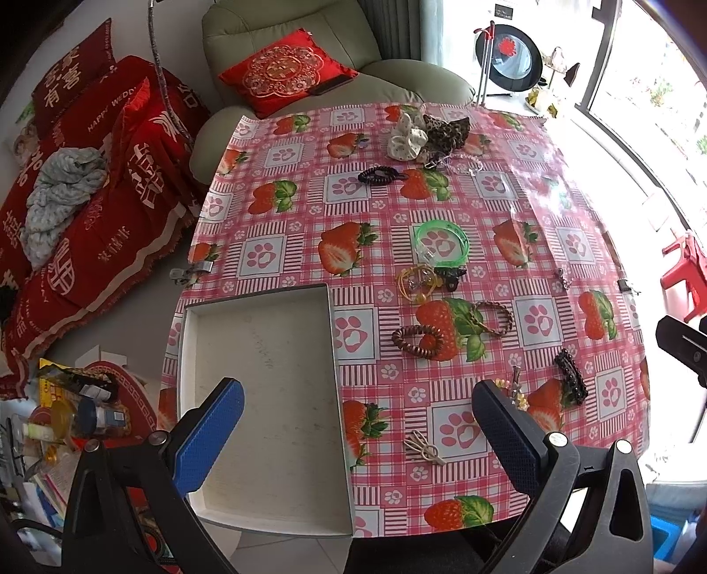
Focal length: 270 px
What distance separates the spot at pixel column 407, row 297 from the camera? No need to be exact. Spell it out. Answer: Thirty-three centimetres.
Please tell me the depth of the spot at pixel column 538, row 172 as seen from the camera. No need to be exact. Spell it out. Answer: Forty-one centimetres.
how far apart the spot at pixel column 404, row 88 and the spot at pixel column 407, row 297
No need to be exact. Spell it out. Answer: Eighty-one centimetres.
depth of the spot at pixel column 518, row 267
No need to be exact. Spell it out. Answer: Thirty-three centimetres.
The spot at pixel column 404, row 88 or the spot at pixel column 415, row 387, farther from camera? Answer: The spot at pixel column 404, row 88.
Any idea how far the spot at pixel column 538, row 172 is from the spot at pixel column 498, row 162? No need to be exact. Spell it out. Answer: Nine centimetres.
